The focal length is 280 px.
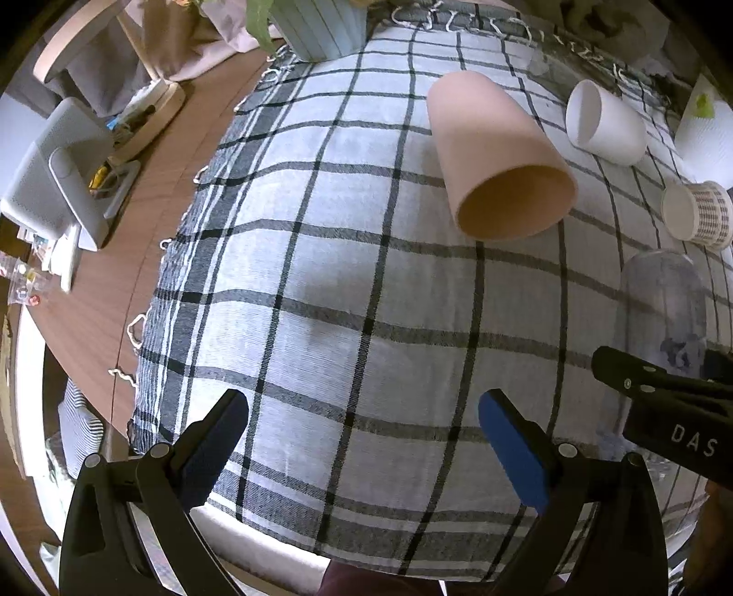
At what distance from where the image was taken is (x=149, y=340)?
195mm

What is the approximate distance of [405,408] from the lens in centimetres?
15.2

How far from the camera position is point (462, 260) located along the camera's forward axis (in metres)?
0.165

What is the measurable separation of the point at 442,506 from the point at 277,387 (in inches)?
4.97

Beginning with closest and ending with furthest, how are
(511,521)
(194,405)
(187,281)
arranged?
(511,521) < (194,405) < (187,281)

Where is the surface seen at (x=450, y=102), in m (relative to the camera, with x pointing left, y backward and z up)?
(-0.053, -0.130, 0.126)

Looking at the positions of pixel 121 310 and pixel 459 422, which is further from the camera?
pixel 121 310

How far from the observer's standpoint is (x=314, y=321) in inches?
6.75

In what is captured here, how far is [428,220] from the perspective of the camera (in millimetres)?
175

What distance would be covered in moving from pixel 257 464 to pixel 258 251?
14.8 cm

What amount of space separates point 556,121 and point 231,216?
1.042 feet

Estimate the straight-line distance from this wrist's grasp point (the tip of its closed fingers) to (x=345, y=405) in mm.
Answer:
35

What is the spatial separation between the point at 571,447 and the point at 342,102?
30.1 cm

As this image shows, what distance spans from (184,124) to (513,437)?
484 millimetres

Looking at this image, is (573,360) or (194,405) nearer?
(573,360)

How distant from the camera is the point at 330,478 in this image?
14.8 cm

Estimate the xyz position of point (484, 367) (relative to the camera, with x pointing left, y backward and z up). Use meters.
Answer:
(-0.070, -0.149, -0.033)

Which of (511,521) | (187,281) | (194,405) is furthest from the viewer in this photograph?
(187,281)

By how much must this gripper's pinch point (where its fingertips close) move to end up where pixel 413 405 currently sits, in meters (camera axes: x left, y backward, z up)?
(-0.029, -0.021, -0.019)

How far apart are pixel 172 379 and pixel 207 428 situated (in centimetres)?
14.6

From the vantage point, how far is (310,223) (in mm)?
188

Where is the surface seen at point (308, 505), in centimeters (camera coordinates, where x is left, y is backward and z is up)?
(3.5, -14.6, -12.4)

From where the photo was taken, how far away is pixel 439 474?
139mm

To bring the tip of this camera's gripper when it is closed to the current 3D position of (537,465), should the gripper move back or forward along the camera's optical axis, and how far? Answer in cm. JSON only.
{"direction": "back", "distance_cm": 7.1}

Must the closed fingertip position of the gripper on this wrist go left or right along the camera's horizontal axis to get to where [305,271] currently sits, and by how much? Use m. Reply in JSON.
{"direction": "left", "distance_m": 0.037}

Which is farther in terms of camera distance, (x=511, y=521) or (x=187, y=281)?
(x=187, y=281)

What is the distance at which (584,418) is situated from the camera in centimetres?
12.8
